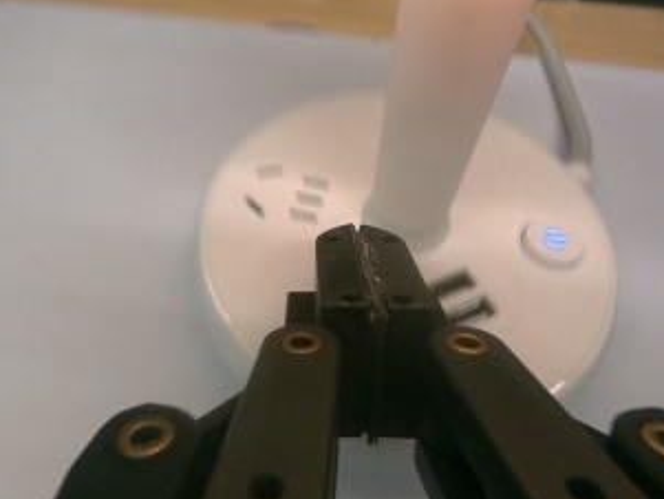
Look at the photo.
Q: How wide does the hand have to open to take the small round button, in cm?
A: 1.7
